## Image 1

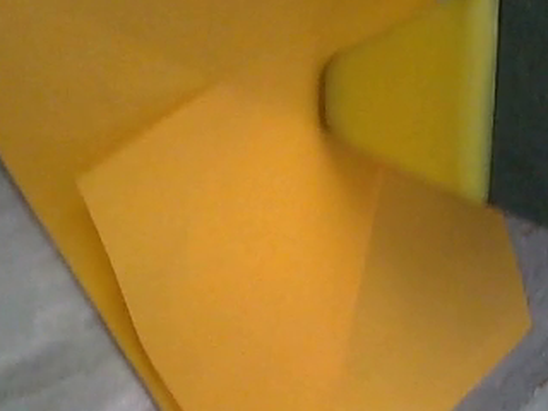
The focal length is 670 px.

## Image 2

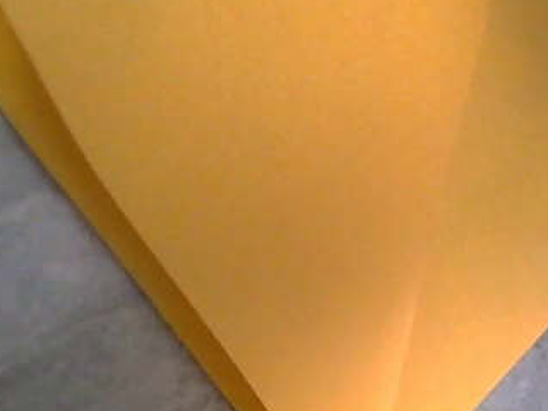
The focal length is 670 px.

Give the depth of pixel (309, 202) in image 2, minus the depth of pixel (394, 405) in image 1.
-7.5 cm.

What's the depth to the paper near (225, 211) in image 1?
12.6 cm.

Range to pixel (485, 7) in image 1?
10.3 cm.

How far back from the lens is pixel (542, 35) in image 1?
10.2 cm.

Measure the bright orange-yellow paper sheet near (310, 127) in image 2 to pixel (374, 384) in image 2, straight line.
3.6 cm.

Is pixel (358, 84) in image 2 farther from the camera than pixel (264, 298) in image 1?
No.

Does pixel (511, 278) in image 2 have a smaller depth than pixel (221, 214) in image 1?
Yes.

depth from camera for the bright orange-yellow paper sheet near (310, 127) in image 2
7.4 cm.

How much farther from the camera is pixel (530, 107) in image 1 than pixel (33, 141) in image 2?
4.3 cm.

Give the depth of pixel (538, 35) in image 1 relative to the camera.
10.2 cm.

